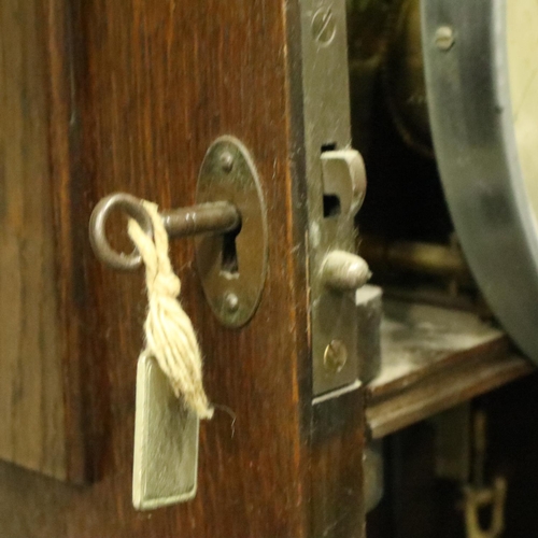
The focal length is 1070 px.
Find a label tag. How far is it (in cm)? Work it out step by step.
Position in the image: (161, 441)
Opposite edges: (153, 357), (167, 505)
Apparent size = √((167 − 153)² + (505 − 357)²) = 149 px
Physical size ≈ 3.6 cm
Depth = focal length × physical size ÷ apparent size = 1070 × 3.6 ÷ 149 = 25.9 cm
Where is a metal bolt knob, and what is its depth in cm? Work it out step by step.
Position in the image: (344, 271)
Opposite edges: (322, 266), (370, 275)
Apparent size = √((370 − 322)² + (275 − 266)²) = 49 px
Physical size ≈ 1.2 cm
Depth = focal length × physical size ÷ apparent size = 1070 × 1.2 ÷ 49 = 26.2 cm
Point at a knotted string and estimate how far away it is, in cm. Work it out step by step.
Position in the image: (169, 316)
Opposite edges: (143, 202), (201, 418)
Apparent size = √((201 − 143)² + (418 − 202)²) = 224 px
Physical size ≈ 5.3 cm
Depth = focal length × physical size ÷ apparent size = 1070 × 5.3 ÷ 224 = 25.3 cm
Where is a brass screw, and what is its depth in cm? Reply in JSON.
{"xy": [335, 356], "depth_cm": 27.4}
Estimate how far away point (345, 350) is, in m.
0.277
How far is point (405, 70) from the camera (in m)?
0.397
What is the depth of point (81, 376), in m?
0.319
